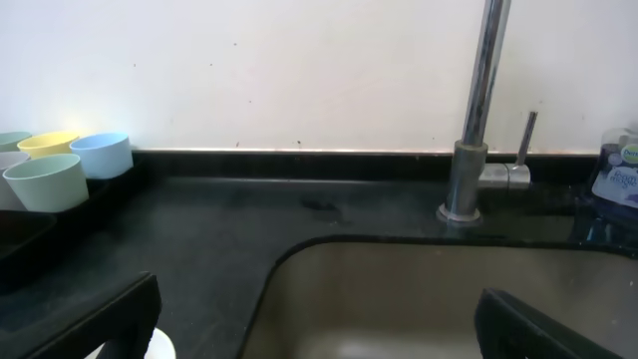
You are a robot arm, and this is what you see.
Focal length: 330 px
[INFO] the faucet at (478, 111) separation from fingertips: 37 centimetres
